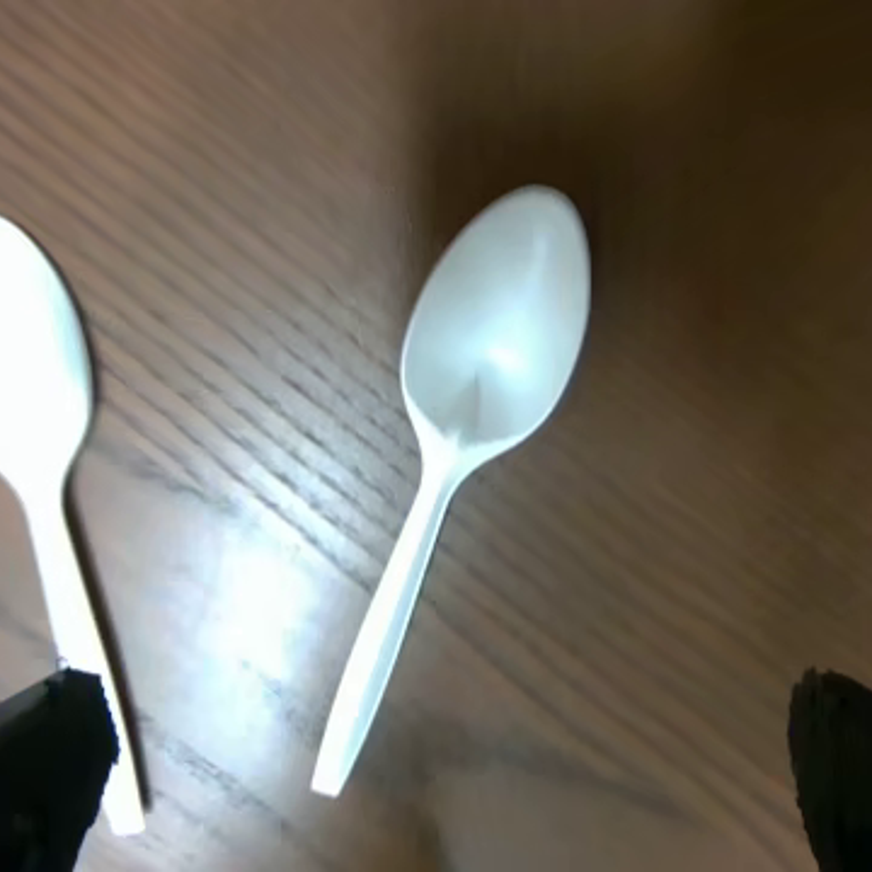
The white utensil handle located at column 379, row 640 lies ahead of the gripper tips, along the gripper axis, by 9.0 cm.
The separation between the fingertips and the spoon located at column 497, row 325 measures 10.1 cm.
Lining my fingers up with the white utensil handle located at column 379, row 640 takes a sideways move of 1.6 cm left.
